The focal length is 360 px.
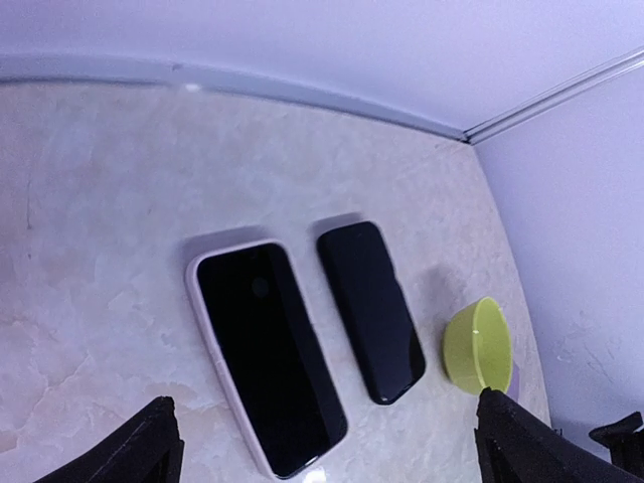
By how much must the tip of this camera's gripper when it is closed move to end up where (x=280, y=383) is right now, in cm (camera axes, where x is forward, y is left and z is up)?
(11.0, 2.7, -3.6)

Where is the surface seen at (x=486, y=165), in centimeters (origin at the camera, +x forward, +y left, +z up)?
(72.6, -36.5, 17.1)

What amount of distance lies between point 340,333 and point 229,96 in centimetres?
20.8

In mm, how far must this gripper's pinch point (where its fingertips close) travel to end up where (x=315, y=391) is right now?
134

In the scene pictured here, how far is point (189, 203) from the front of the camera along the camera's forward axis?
21.4 cm

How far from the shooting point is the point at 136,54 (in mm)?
224

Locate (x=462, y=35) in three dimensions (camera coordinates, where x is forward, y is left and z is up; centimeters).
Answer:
(33.2, -15.6, 23.1)

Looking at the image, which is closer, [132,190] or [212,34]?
[132,190]

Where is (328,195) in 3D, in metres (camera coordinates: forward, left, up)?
(0.308, -0.005, 0.040)

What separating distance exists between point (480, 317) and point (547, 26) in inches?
14.85

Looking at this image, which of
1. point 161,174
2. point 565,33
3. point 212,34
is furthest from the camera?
point 565,33

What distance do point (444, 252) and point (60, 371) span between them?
0.410 meters

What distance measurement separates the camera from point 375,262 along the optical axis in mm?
306

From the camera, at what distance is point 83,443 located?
12.8cm

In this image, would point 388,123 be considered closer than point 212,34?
No

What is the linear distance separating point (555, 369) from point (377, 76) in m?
0.730

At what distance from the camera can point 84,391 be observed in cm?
13.8

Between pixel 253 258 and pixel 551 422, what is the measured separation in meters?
0.864

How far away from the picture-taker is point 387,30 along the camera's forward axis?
0.984ft

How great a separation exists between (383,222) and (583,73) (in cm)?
55.9

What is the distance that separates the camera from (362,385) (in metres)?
0.267

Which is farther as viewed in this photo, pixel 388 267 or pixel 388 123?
pixel 388 123

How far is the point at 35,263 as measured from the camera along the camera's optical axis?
0.139 meters

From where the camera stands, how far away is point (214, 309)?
19.2 centimetres

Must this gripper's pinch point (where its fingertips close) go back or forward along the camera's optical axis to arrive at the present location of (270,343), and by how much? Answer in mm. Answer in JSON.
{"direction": "forward", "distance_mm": 115}

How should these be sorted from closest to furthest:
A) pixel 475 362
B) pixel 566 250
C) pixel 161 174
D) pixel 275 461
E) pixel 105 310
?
pixel 105 310, pixel 275 461, pixel 161 174, pixel 475 362, pixel 566 250

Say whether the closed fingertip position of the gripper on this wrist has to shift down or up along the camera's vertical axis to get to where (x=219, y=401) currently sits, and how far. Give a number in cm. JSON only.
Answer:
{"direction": "down", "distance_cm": 4.3}
